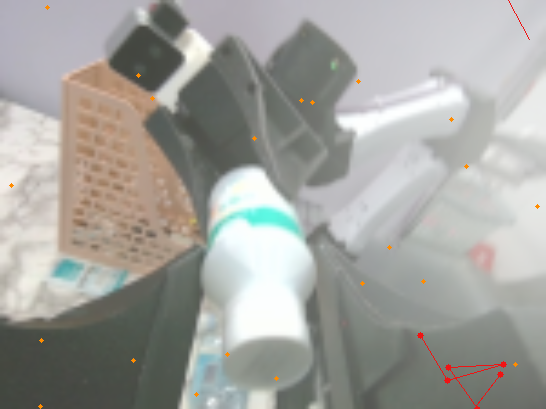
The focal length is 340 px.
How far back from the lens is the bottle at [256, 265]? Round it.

0.12 metres

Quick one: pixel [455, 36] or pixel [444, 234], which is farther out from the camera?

pixel [444, 234]

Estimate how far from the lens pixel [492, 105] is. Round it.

0.41 metres

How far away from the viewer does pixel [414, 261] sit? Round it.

0.89 metres

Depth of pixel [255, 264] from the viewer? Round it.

0.12 metres

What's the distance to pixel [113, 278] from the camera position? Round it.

0.50 metres

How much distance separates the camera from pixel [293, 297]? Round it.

0.11 metres

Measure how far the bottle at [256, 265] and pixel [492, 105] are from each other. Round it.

0.43 metres

